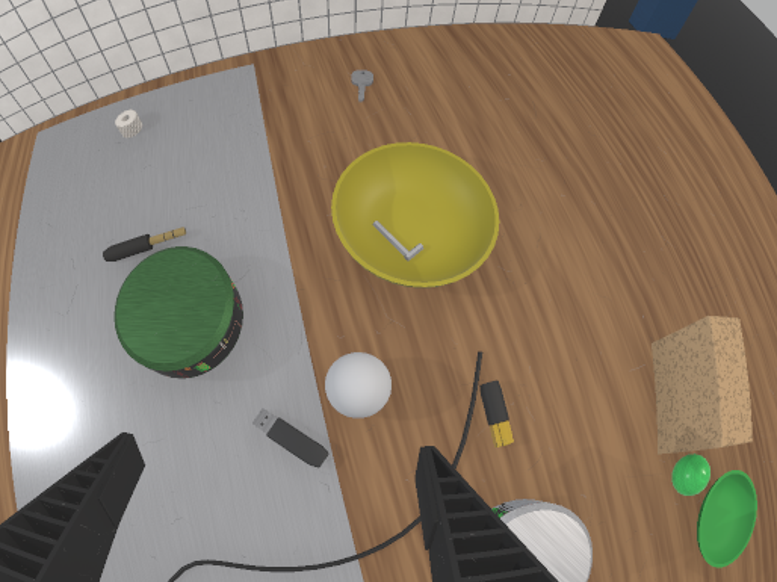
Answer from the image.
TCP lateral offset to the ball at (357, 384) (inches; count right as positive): 1.3
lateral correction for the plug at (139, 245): left
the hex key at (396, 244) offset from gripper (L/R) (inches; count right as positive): 2.4
